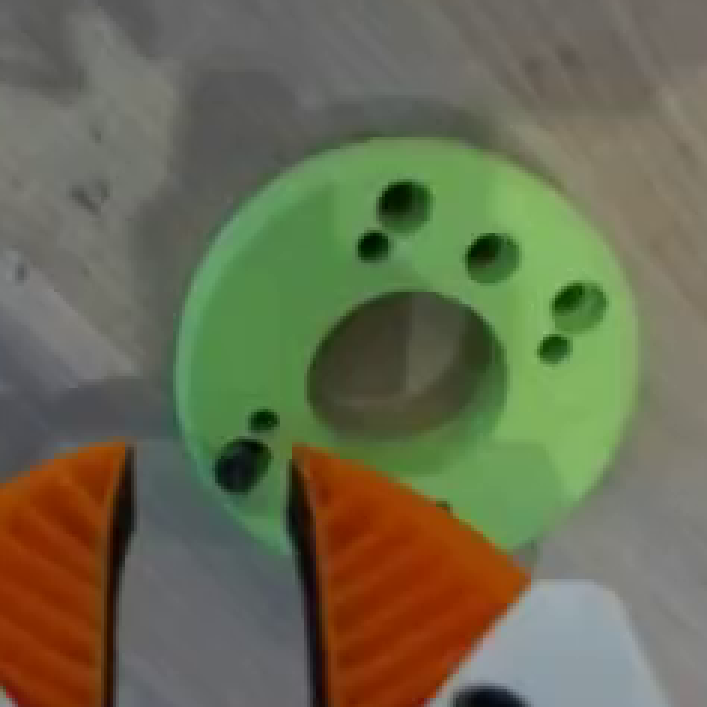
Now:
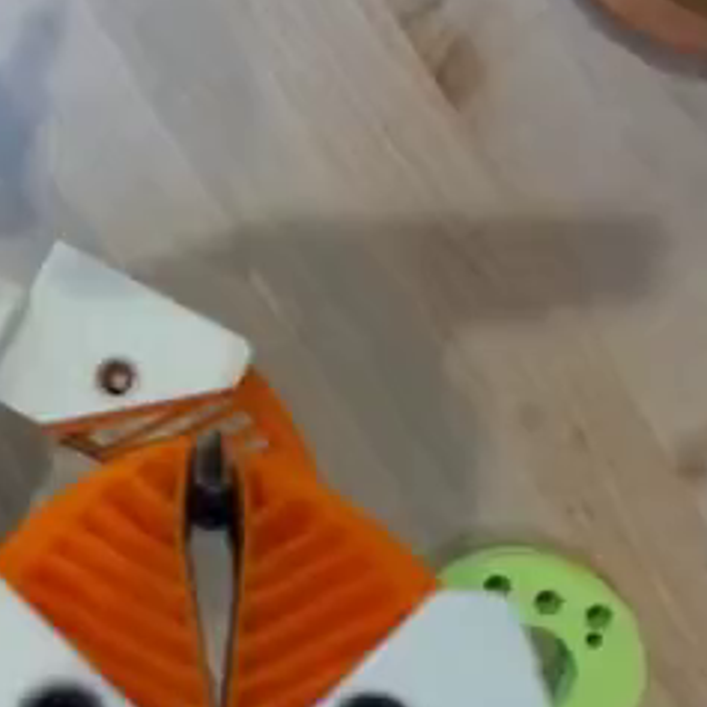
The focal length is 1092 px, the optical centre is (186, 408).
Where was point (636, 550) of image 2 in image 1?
[681, 122]
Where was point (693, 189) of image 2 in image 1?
out of view
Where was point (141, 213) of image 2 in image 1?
out of view
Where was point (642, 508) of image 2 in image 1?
[685, 33]
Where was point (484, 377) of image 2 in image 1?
out of view
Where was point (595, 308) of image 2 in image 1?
out of view
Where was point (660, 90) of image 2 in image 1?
out of view
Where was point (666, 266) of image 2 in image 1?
out of view
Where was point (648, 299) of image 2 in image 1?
out of view
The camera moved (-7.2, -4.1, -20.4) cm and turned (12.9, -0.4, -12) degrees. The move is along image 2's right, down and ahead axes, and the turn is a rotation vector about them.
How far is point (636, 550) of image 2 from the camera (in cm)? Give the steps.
Same point in image 1: (681, 122)
Lens distortion: small
With the camera's turn undone = (681, 122) rotated by (-12.9, 0.4, 12) degrees = (702, 479)
Shift in y = 479 − 550 = -71 px
Pixels from centre = 479 − 408 = 71 px
Depth = (focal length × move down − pixels from centre × move ahead) ÷ shift = (1092 × (-4.1) − 71 × (-20.4)) ÷ (-71) = (-4477.2 − (-1448.4)) ÷ (-71) = -3028.8 ÷ (-71) = 42.7 cm
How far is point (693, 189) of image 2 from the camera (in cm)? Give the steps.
Same point in image 1: out of view, so can't triangulate
Estimated depth ≈ 39.7 cm
